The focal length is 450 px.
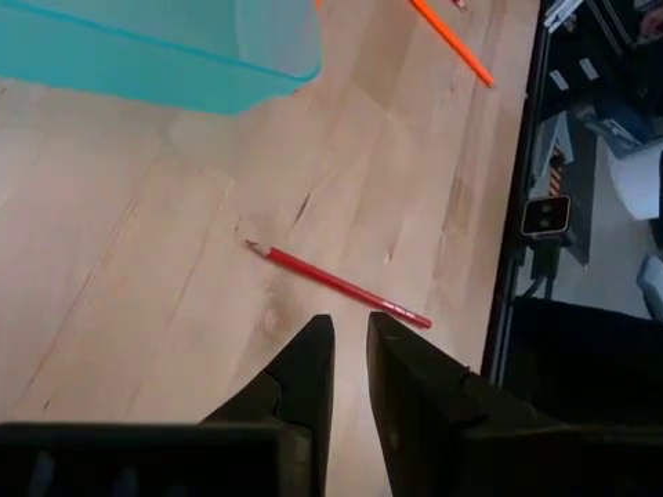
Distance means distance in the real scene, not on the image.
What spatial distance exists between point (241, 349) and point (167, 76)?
154mm

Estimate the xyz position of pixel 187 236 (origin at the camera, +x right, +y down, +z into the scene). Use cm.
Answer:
(-8.2, -0.7, 24.8)

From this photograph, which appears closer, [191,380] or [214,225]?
[191,380]

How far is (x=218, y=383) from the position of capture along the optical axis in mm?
249

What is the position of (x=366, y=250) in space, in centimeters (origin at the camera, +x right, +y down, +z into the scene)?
(2.6, 0.2, 34.1)

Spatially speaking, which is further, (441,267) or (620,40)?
(620,40)

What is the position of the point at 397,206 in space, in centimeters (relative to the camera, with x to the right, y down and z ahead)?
(5.3, -3.4, 37.1)

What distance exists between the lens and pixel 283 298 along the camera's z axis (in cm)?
28.5

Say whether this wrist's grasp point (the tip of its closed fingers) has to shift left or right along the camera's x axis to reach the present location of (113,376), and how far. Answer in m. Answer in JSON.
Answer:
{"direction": "left", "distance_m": 0.110}

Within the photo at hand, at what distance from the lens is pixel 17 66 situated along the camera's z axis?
7.47 inches

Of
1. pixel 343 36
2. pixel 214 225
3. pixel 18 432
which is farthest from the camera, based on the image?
pixel 343 36

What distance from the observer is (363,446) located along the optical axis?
1.022 ft

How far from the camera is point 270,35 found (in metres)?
0.273

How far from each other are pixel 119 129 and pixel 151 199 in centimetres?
4.1

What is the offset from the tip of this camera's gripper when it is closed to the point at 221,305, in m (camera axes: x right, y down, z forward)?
(-0.066, 0.013, 0.147)

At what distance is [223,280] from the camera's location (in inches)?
10.21

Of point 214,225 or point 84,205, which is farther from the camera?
point 214,225

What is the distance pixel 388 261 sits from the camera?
1.166 feet

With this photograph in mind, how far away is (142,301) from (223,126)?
0.118 m

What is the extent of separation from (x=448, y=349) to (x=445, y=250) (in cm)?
8.7

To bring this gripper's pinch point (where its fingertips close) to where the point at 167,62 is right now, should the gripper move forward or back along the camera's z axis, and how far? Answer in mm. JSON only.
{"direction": "forward", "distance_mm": 88}

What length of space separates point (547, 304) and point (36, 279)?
43.9cm

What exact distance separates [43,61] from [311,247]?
0.602 ft

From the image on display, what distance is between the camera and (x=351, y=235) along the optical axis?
33.2 centimetres

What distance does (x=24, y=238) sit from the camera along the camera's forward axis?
195mm

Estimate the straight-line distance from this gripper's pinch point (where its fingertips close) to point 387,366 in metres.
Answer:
0.030

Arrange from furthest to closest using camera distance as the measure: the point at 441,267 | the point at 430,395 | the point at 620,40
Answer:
the point at 620,40 → the point at 441,267 → the point at 430,395
